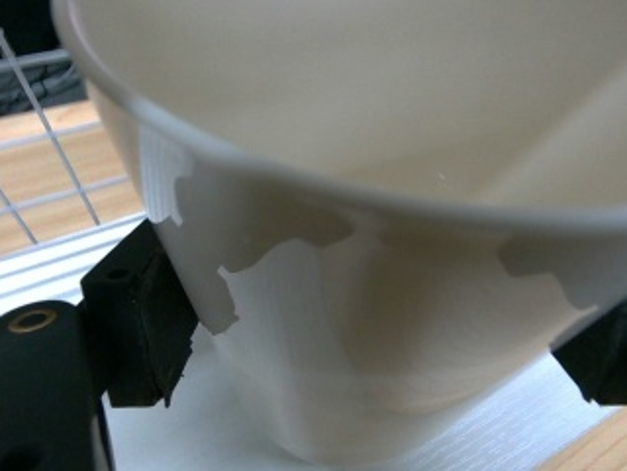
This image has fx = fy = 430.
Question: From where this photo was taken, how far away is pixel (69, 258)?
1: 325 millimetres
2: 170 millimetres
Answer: 2

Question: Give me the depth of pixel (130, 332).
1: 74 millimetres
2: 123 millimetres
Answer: 1

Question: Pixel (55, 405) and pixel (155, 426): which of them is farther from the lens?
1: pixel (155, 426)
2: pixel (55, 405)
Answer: 1

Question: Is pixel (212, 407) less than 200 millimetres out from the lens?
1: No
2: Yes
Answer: 2

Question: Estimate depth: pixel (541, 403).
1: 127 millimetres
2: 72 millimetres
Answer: 1

